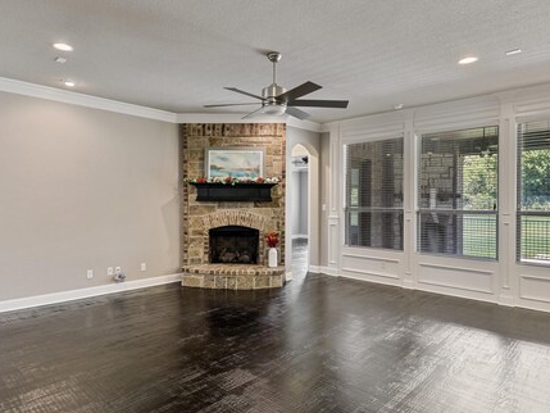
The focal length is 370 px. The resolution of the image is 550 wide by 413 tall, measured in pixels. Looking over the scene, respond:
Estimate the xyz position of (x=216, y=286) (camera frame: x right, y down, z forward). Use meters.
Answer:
(-1.00, 1.34, 6.05)

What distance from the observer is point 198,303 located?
5.09 metres

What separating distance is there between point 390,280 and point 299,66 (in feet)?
13.5

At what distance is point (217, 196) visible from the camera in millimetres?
6504

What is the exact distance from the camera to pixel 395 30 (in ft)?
11.0

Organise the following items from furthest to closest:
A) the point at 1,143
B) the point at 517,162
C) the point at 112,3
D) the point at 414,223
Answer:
1. the point at 414,223
2. the point at 517,162
3. the point at 1,143
4. the point at 112,3

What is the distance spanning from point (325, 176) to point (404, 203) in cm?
175

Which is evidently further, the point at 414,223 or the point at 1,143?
the point at 414,223

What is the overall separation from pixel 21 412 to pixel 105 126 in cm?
426

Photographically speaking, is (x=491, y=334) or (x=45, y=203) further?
(x=45, y=203)

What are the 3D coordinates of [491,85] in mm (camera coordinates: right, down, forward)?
(2827, -1590, 5064)

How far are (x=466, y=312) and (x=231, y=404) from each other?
3716 millimetres

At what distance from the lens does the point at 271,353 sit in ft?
11.2

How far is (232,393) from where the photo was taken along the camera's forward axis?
267 centimetres

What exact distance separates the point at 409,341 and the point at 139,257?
4.24 metres

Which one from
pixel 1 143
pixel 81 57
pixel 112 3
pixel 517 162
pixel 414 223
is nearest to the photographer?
pixel 112 3

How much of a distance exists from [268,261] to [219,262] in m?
0.93

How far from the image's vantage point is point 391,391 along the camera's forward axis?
279 cm

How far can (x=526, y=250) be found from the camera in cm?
533

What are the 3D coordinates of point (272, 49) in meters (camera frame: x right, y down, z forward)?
(-0.04, -1.56, 3.68)

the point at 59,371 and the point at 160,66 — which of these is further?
the point at 160,66

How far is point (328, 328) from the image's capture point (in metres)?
4.14

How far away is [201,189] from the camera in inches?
256
